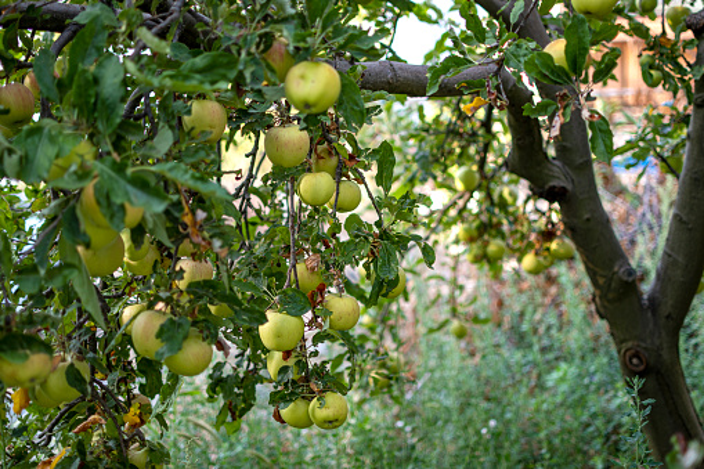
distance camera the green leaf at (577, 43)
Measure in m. ~1.319m
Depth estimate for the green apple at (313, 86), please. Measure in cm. ~109.6cm
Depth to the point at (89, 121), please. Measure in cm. ~103.6cm
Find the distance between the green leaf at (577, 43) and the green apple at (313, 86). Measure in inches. ~17.1in
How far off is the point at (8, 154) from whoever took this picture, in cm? ~101.4cm
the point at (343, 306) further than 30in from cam yes
